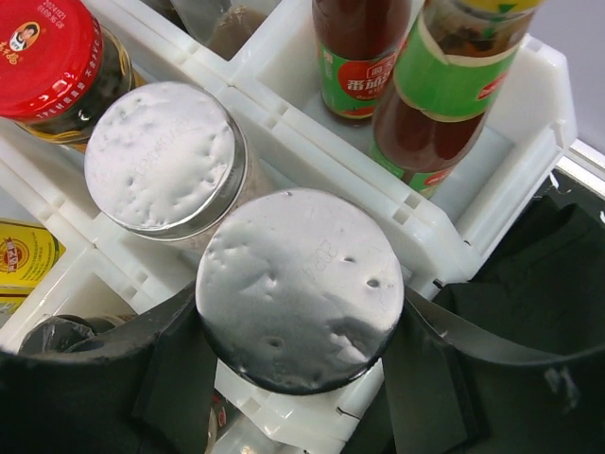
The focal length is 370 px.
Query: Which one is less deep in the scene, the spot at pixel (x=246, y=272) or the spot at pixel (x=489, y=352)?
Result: the spot at pixel (x=489, y=352)
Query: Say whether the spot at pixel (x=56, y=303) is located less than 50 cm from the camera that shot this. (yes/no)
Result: yes
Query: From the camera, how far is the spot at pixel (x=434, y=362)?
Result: 8.4 cm
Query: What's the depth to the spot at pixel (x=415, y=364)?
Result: 9.9 cm
